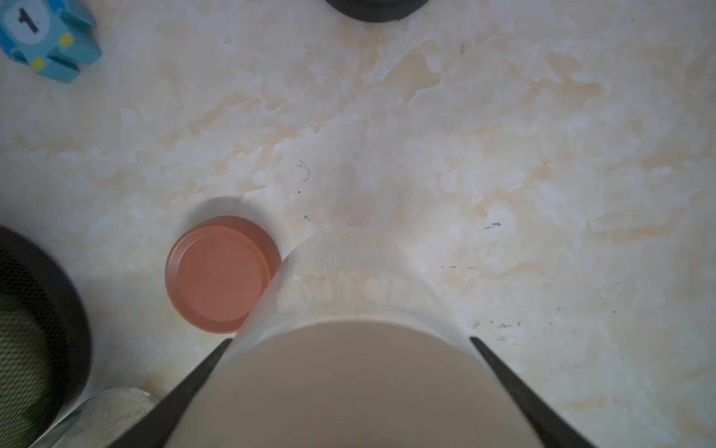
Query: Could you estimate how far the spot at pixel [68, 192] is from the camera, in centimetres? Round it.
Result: About 19cm
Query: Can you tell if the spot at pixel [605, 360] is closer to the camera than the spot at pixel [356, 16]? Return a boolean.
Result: False
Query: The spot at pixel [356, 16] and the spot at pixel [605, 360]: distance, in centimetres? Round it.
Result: About 33cm
